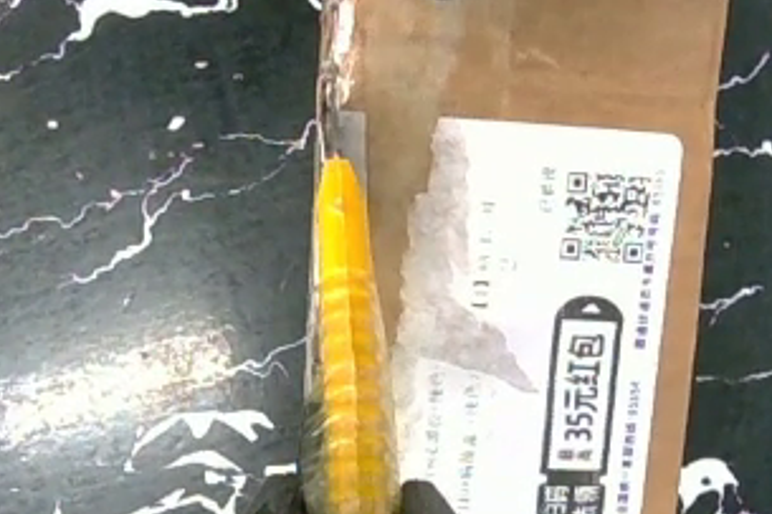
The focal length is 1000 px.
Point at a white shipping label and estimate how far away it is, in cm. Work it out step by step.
Pixel: (525, 424)
Edge pixels: (405, 311), (659, 340)
Apparent span = √((659 − 405)² + (340 − 311)²) = 256 px
Real span ≈ 4.8 cm
Depth = focal length × real span / apparent span = 1000 × 4.8 / 256 = 18.8 cm
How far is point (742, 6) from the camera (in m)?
0.25
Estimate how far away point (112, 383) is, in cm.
25.6
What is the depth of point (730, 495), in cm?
27.1
